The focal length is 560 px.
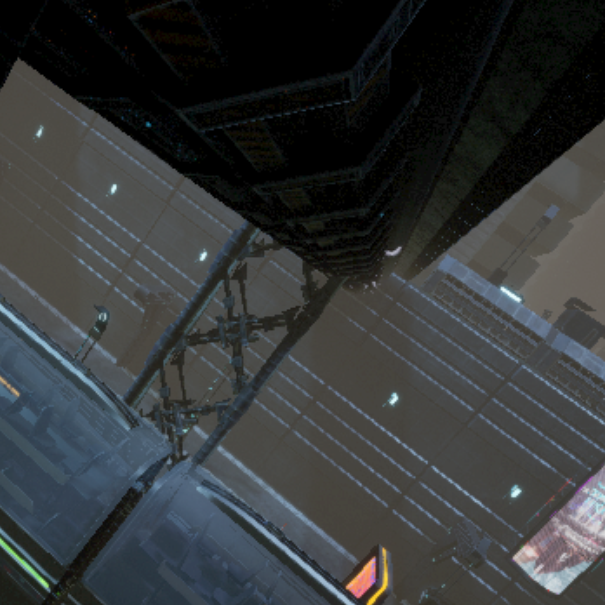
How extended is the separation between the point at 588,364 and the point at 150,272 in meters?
20.8

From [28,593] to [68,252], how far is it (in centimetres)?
2171

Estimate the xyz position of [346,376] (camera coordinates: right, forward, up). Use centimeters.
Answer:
(199, 2743, -367)

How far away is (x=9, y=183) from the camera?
29606mm

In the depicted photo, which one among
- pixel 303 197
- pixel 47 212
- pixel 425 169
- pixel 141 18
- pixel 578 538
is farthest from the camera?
pixel 47 212

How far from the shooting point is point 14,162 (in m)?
29.6

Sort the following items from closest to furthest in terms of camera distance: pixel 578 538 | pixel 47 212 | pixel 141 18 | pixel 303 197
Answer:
pixel 141 18 < pixel 303 197 < pixel 578 538 < pixel 47 212

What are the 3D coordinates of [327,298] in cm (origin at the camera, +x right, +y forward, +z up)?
(53, 1390, 5)

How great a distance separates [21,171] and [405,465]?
2543 centimetres

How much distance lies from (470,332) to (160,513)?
1709 centimetres

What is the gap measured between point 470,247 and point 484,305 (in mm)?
11146

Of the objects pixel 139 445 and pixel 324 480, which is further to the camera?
pixel 324 480

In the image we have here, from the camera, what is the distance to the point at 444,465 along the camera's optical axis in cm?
2684

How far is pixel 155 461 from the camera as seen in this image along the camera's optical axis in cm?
1134

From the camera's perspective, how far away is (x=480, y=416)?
2653cm

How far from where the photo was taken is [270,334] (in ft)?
91.5

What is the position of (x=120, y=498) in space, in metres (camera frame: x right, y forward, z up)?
(-3.69, 10.55, -3.99)

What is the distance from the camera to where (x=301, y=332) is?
551 inches

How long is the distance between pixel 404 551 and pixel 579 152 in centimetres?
2815

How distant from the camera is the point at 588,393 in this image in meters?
26.5

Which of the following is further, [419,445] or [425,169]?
[419,445]

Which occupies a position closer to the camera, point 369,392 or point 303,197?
point 303,197

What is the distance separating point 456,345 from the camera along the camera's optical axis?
87.7ft
